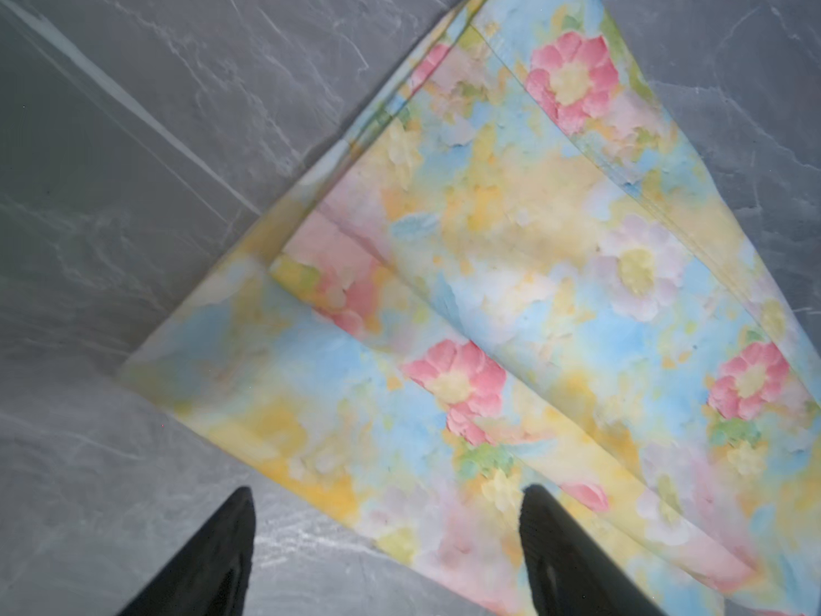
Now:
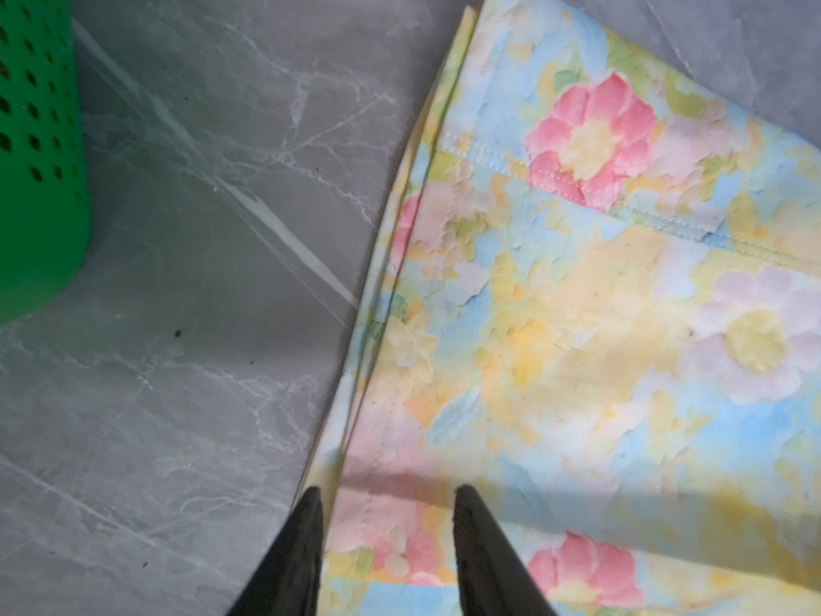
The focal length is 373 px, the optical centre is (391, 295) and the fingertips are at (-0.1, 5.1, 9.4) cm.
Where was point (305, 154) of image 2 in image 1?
out of view
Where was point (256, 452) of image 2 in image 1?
[61, 290]
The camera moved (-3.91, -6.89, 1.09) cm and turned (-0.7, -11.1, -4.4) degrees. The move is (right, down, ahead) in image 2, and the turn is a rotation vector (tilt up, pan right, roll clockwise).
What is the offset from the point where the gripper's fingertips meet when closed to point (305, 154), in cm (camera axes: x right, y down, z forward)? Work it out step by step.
Same point in image 1: out of view, so can't triangulate
Estimated depth ≈ 14.4 cm
Right of the camera ≈ -3.3 cm
Down from the camera ≈ -5.1 cm
Offset = (right, down, depth) - fingertips = (-3.3, -5.1, 14.4) - (-0.1, 5.1, 9.4) = (-3.2, -10.2, 5.0) cm
Between the fingers? no
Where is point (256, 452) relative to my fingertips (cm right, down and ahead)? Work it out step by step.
Same point in image 1: (61, 290)
Lens distortion: small
With the camera's turn undone = (61, 290) rotated by (0.7, 11.1, 4.4) degrees = (173, 267)
Shift in y = 267 - 452 = -185 px
Pixels from centre = 267 - 295 = -28 px
Depth = (focal length · move down - pixels from centre · move ahead) / shift = (373 · (-6.89) - (-28) · 1.09) / (-185) = (-2569.97 - (-30.52)) / (-185) = -2539.45 / (-185) = 13.7 cm
Right of the camera ≈ -4.9 cm
Down from the camera ≈ 5.4 cm
Offset = (right, down, depth) - fingertips = (-4.9, 5.4, 13.7) - (-0.1, 5.1, 9.4) = (-4.8, 0.3, 4.3) cm
Between the fingers? no
